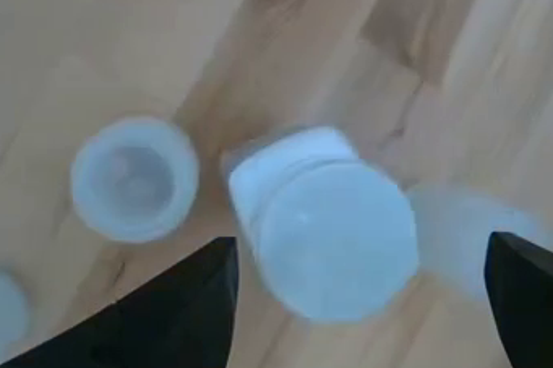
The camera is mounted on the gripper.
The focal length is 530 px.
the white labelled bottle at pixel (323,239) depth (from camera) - 12.6 centimetres.
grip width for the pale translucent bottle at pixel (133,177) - 3.2 centimetres.
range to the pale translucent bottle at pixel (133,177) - 13.6 centimetres.
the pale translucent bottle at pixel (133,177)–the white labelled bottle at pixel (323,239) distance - 5.2 centimetres.
